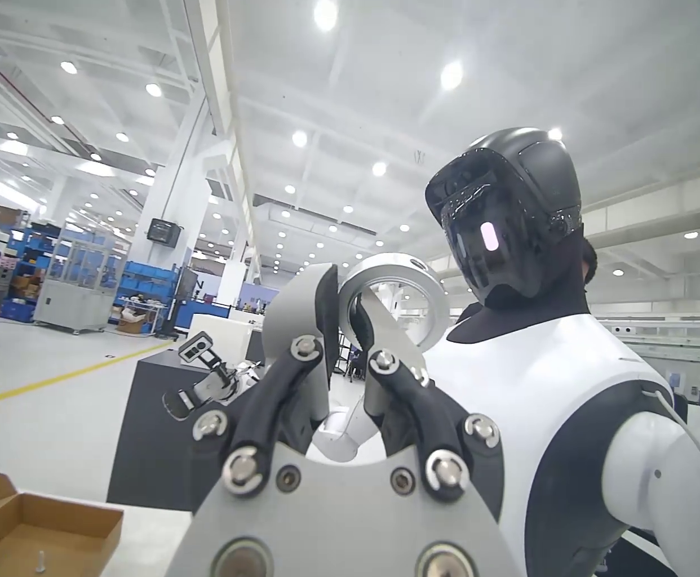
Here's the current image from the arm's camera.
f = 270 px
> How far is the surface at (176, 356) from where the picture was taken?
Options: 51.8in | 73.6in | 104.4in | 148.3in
51.8in
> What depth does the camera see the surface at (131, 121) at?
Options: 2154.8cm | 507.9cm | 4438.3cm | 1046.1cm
507.9cm
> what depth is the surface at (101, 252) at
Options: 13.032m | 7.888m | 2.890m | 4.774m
4.774m
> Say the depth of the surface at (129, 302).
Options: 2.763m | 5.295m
5.295m
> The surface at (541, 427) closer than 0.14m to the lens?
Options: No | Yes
No
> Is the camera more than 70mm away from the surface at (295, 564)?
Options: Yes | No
No
